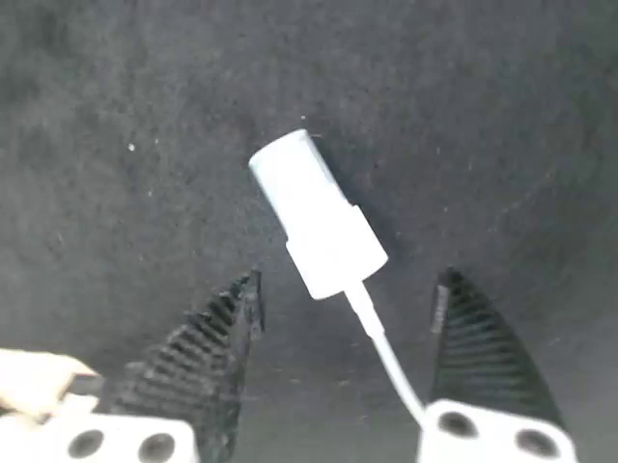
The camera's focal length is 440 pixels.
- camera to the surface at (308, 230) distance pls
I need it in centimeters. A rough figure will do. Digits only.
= 12
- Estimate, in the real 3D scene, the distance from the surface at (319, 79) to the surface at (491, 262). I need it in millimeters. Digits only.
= 80
